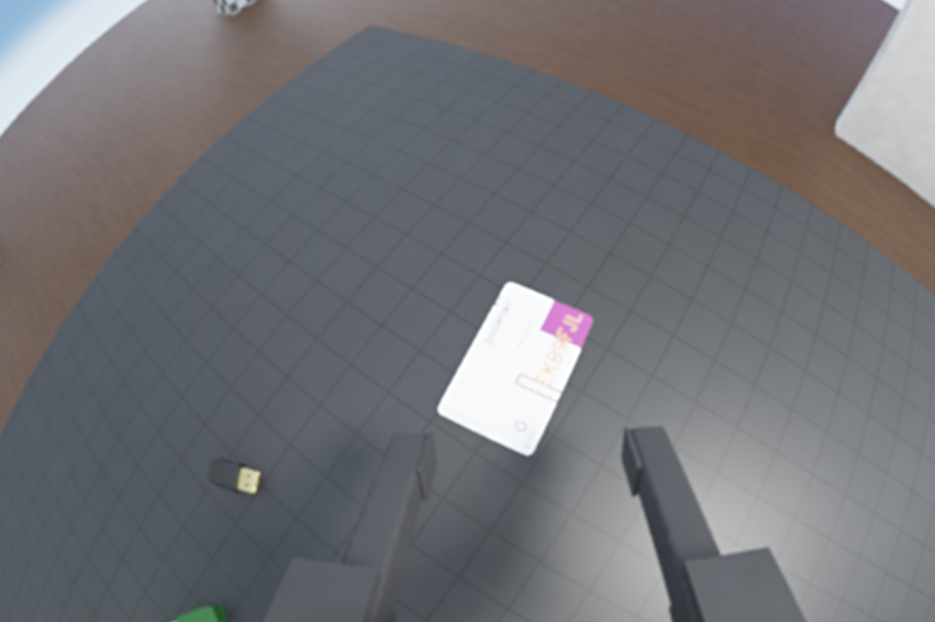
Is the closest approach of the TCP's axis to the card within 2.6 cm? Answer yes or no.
yes
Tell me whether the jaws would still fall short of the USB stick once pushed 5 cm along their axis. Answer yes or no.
no
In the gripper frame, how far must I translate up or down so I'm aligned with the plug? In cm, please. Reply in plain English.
The gripper's vertical error to the plug, expressed in its own frame, is 10.8 cm down.
